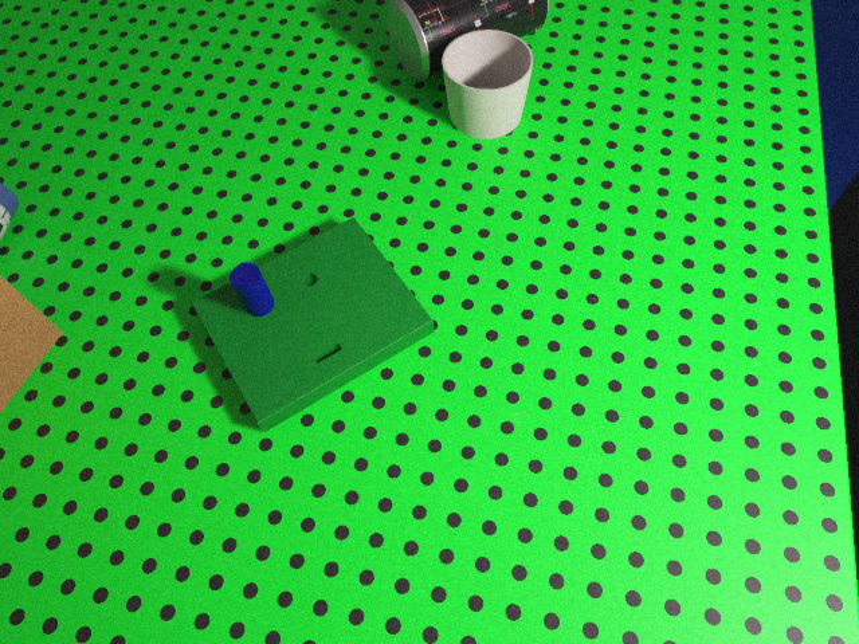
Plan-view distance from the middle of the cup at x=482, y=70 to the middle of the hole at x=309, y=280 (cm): 21 cm
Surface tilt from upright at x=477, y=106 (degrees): 5°
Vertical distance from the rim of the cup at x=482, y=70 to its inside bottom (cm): 5 cm
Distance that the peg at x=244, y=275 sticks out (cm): 3 cm
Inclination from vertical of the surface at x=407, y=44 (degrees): 0°
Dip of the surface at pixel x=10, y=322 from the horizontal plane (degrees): 90°
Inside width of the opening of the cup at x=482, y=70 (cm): 6 cm
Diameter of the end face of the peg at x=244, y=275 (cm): 2 cm
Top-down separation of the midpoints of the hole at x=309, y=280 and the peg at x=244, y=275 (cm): 4 cm
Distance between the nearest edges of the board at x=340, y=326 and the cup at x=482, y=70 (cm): 12 cm
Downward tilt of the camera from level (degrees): 60°
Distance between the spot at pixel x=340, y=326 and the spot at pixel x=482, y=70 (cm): 25 cm
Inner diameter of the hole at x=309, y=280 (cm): 1 cm
